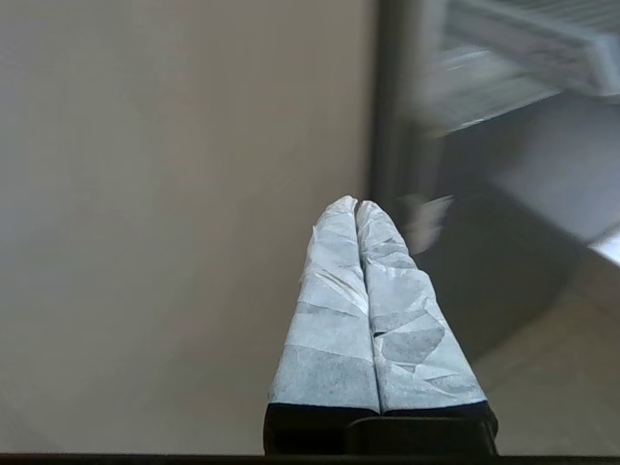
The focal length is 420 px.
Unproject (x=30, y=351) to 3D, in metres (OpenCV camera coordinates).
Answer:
(-0.322, 0.137, 0.485)

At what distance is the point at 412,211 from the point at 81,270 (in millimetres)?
422

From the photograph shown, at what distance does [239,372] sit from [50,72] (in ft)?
1.708

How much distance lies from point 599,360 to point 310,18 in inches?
51.61

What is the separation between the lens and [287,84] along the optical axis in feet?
1.445

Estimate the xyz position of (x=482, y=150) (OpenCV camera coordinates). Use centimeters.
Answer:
(23.0, -10.9, 55.7)

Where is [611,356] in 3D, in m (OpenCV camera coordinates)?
(0.892, 0.368, 1.215)

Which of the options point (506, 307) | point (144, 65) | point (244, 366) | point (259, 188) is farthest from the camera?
point (506, 307)

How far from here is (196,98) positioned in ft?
1.325

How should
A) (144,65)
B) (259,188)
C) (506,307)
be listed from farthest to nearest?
(506,307)
(259,188)
(144,65)

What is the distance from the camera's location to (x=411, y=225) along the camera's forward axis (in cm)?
61.8

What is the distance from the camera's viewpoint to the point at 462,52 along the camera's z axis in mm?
516

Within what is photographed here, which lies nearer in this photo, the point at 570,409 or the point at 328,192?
the point at 328,192

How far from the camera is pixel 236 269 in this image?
568 millimetres

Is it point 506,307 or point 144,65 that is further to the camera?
point 506,307

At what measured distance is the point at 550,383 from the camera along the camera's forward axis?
117.9 cm

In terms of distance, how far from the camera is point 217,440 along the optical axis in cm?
77.8

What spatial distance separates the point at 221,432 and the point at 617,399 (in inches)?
42.78

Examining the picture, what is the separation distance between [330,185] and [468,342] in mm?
744

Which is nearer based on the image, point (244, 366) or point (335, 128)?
point (335, 128)

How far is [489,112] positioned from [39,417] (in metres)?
0.699

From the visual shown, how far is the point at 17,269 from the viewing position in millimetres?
419

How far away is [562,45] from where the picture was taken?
1.324 ft
